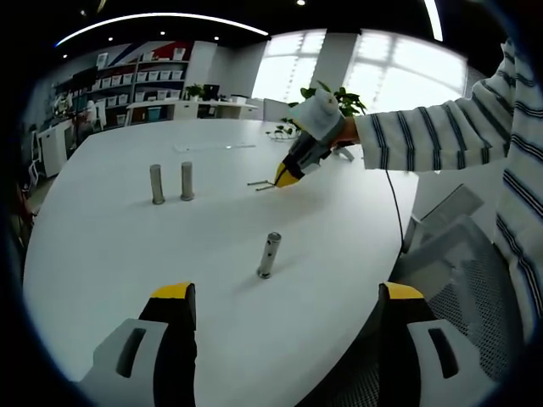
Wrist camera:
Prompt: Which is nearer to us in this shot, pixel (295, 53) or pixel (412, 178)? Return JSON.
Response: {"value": "pixel (412, 178)"}

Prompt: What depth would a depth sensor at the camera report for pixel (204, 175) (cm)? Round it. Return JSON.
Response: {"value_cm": 37}

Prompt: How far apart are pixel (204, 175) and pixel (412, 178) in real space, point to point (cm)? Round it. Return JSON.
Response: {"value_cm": 148}

